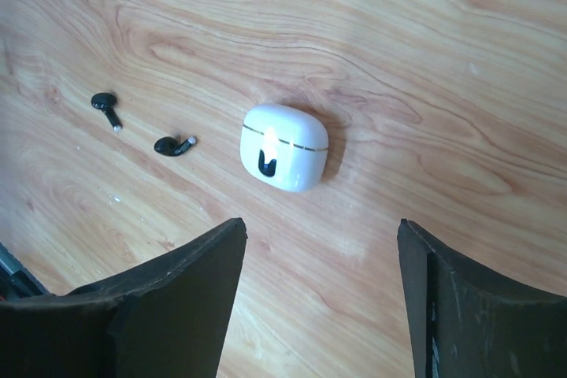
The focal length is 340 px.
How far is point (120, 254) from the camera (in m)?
0.334
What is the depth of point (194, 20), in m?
0.221
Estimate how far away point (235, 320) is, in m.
0.268
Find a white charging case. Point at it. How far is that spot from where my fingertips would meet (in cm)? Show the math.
Where the fingertips would meet: at (316, 228), depth: about 14.9 cm
White charging case: at (283, 134), depth: about 17.8 cm
Forward = object depth - fingertip depth = 17.8 - 14.9 = 2.9 cm
Right of the fingertips: about -1.9 cm
Down from the fingertips: about -4.6 cm
Total distance = sqrt(forward^2 + right^2 + down^2) = sqrt(2.9^2 + (-1.9)^2 + (-4.6)^2) = 5.8 cm
